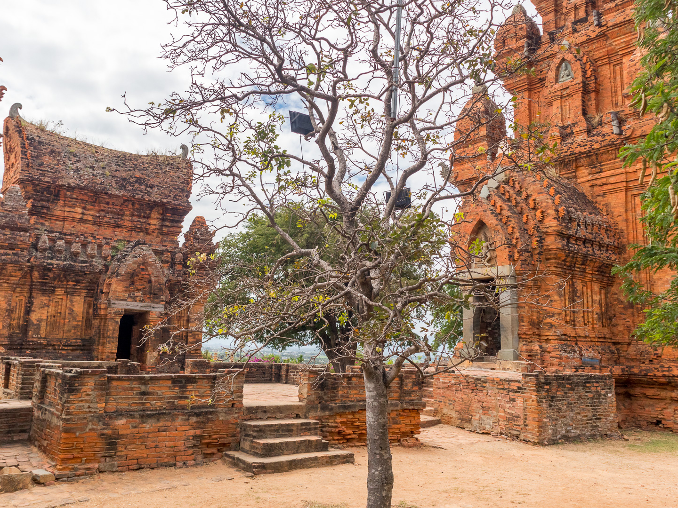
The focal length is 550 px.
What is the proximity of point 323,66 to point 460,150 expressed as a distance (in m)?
9.86

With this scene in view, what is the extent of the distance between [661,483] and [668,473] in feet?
2.81

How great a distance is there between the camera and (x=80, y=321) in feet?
47.8

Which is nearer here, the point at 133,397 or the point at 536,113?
the point at 133,397

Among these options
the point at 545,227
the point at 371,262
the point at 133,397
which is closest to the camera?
the point at 371,262

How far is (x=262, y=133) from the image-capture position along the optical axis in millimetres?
5950

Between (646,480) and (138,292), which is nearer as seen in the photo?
(646,480)

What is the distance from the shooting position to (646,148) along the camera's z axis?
5950 millimetres

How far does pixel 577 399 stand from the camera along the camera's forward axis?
11.3 meters

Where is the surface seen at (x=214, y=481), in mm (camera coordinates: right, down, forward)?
(-1631, 2984, 7110)

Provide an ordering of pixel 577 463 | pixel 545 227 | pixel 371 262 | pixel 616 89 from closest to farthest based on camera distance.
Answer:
pixel 371 262 < pixel 577 463 < pixel 545 227 < pixel 616 89

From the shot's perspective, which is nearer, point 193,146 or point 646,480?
point 193,146

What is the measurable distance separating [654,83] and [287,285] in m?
6.31

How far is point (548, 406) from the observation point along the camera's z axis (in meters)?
10.7

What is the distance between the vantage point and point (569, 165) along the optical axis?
638 inches

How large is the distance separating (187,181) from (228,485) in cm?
1320

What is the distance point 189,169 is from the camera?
18721mm

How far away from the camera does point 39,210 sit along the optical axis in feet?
50.6

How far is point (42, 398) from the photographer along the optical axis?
26.1 feet

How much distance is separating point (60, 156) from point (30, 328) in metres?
5.36

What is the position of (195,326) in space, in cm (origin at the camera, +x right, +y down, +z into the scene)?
(-162, 81, 611)

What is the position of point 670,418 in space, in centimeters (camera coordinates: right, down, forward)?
(767, 382, 1320)

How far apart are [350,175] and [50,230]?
481 inches
